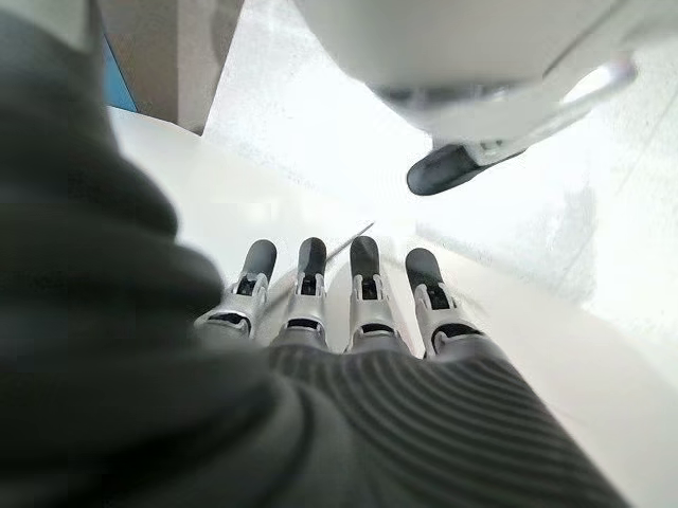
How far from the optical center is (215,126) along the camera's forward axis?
0.599 m

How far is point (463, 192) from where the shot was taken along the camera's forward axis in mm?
492

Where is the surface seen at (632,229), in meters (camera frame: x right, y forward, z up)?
(0.447, 0.432, 0.037)

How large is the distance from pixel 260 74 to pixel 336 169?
224mm

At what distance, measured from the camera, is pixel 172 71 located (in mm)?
609

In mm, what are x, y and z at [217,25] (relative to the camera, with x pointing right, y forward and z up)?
(-172, 577, 421)

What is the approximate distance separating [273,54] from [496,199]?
44.7cm

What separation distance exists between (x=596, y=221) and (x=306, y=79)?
0.495 m

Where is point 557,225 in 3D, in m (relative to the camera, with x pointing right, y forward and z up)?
(0.358, 0.458, 0.043)

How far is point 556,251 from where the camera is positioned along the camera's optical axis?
462 millimetres

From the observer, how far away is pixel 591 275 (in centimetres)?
45.2

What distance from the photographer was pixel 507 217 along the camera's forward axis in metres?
0.476

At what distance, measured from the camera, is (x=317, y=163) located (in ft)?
1.805

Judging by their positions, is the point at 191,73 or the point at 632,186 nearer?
the point at 632,186

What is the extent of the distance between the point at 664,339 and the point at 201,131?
0.812 m

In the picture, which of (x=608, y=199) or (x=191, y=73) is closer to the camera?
(x=608, y=199)

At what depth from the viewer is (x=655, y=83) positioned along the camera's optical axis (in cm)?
40.3

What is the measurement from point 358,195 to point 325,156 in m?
0.089

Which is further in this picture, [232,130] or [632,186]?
[232,130]

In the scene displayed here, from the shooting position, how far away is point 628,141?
42.1 centimetres

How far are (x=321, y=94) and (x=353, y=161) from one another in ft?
0.415
